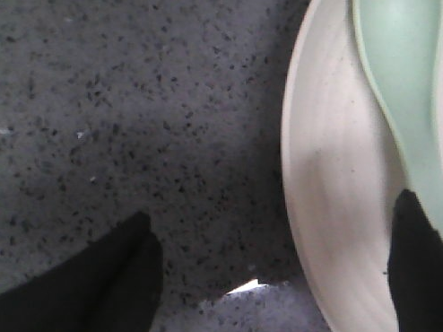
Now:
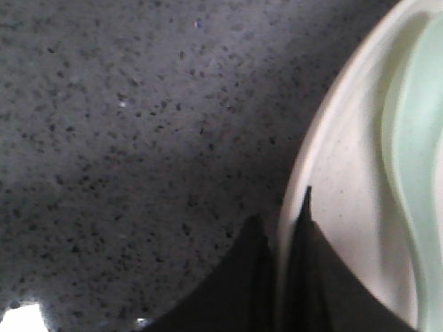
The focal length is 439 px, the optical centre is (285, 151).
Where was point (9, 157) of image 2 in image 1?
[126, 103]
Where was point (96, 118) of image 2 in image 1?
[197, 70]
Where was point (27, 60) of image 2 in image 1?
[139, 17]
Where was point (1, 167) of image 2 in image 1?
[120, 111]
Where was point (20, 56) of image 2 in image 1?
[133, 14]
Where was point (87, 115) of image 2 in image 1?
[190, 67]
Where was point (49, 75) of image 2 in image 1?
[158, 31]
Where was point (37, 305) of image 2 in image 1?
hidden
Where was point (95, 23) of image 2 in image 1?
out of view
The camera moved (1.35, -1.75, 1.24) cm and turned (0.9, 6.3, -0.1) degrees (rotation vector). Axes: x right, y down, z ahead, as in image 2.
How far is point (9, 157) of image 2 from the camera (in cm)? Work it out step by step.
In image 1: (126, 103)
Lens distortion: small
With the camera's turn undone = (126, 103) rotated by (-0.9, -6.3, 0.1) degrees = (69, 108)
Disparity in x = 69 - 9 = 60 px
Pixels from centre = 69 - 285 = -216 px
Depth = (focal length × move right - pixels from centre × move ahead) / disparity = (439 × 1.35 - (-216) × 1.24) / 60 = (592.65 - (-267.84)) / 60 = 860.49 / 60 = 14.3 cm
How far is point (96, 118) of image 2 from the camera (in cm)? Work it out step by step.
In image 1: (197, 70)
Lens distortion: small
With the camera's turn undone = (197, 70) rotated by (-0.9, -6.3, 0.1) degrees = (146, 75)
Disparity in x = 146 - 96 = 50 px
Pixels from centre = 146 - 285 = -139 px
Depth = (focal length × move right - pixels from centre × move ahead) / disparity = (439 × 1.35 - (-139) × 1.24) / 50 = (592.65 - (-172.36)) / 50 = 765.01 / 50 = 15.3 cm
